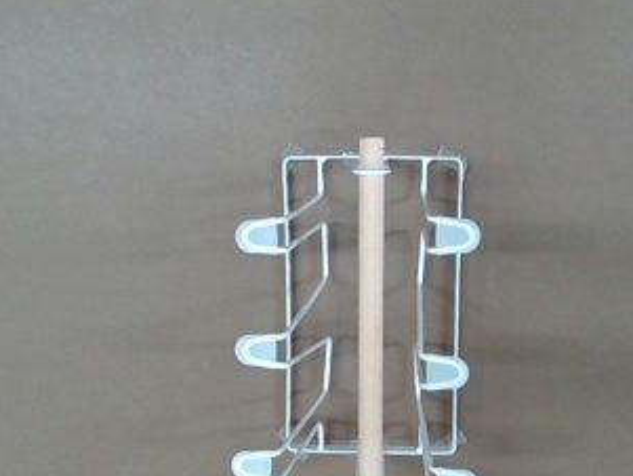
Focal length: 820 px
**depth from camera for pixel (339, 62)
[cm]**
The depth is 60.5 cm.

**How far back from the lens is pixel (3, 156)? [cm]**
Its depth is about 63.3 cm.

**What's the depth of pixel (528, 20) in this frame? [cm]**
59.0 cm or so.

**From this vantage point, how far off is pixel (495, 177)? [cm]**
It's 60.6 cm away.

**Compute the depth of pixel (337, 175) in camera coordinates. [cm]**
61.4 cm or so.

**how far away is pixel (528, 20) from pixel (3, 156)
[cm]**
Straight line: 40.5 cm.

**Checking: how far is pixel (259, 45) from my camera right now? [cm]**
Depth: 60.8 cm.

